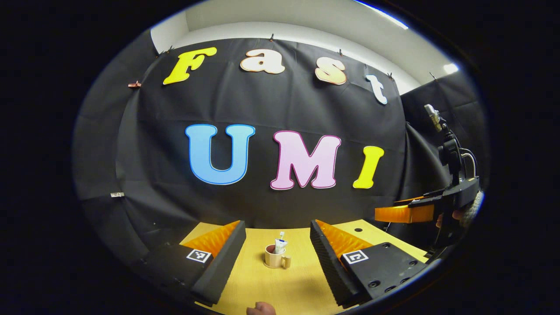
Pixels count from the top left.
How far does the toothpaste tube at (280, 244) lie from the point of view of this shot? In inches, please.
approximately 15.8 inches

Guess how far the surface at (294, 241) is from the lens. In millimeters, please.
approximately 602 millimeters

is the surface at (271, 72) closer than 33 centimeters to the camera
no

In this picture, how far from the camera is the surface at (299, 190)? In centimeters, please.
approximately 68.9 centimeters

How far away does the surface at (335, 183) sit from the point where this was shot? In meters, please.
approximately 0.706 meters

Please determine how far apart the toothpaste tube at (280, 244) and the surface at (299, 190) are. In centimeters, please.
approximately 34.0 centimeters

